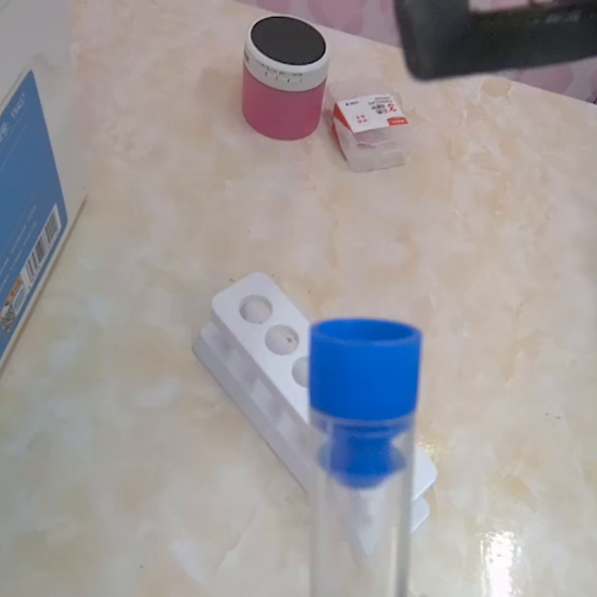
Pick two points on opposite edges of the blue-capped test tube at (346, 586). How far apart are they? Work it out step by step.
Actual size ≈ 1.4 cm
Edge pixels: (311, 585), (407, 589)
Size in pixels = √((407 − 311)² + (589 − 585)²) = 96 px
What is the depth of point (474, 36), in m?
0.104
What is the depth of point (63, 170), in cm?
31.7
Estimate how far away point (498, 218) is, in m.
0.442
